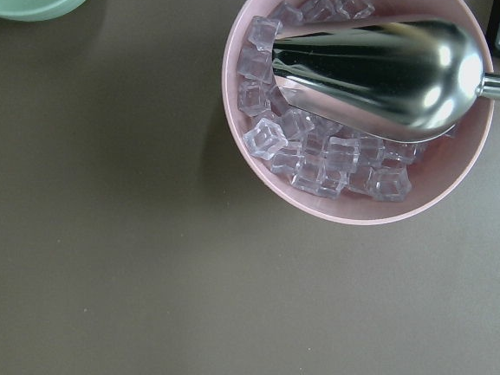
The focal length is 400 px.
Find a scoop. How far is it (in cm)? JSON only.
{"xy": [399, 80], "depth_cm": 27.2}
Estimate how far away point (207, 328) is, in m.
0.359
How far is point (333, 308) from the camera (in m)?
0.374
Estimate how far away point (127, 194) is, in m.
0.355
